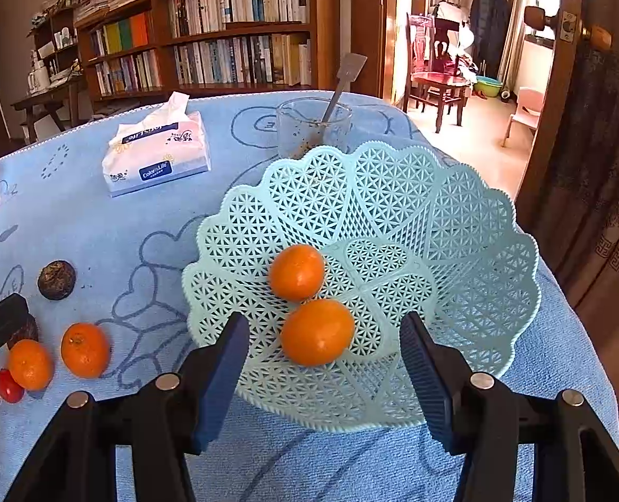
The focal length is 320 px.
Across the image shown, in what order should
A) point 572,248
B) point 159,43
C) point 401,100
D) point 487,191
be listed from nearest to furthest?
point 487,191, point 572,248, point 159,43, point 401,100

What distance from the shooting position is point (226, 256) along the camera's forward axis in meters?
0.220

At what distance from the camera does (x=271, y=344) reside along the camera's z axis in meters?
0.192

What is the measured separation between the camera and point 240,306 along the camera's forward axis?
20.8 centimetres

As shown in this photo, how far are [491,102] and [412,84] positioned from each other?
1425 mm

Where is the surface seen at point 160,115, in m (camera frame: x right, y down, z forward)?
(-0.186, -0.165, 0.345)

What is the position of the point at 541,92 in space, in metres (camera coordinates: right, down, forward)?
(1.904, -1.289, 1.918)

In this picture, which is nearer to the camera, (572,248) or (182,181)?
(182,181)

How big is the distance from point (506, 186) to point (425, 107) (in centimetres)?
133.5

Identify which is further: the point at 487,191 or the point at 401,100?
the point at 401,100

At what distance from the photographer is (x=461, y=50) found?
7.339ft

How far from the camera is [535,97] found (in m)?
1.987

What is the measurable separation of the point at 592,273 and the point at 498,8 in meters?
4.211

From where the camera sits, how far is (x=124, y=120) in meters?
0.429

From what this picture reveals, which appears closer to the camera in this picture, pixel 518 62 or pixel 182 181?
pixel 182 181

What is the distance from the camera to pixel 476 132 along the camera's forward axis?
2402mm

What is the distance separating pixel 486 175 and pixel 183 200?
2072 millimetres

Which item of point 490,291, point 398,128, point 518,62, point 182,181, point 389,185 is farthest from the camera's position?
point 518,62

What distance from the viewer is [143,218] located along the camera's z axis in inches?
11.59

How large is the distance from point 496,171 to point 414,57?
46.75 inches

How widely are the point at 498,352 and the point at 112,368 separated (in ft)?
0.788

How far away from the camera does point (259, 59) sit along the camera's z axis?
115.0 cm

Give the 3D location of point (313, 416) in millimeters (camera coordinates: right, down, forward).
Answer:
(1, 73, 130)
